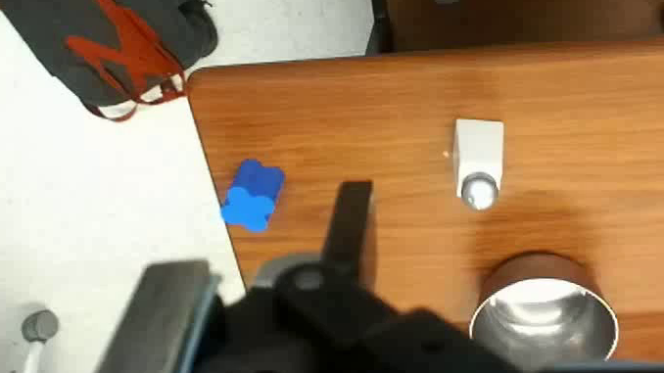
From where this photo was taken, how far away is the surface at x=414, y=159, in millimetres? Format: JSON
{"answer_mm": 557}

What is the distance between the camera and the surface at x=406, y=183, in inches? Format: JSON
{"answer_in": 22.5}

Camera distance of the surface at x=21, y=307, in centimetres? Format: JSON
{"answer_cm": 182.8}

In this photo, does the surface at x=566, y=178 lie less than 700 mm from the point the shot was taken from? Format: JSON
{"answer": true}

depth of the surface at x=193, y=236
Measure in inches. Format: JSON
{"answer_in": 63.5}

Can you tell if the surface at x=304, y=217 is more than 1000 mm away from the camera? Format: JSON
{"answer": false}

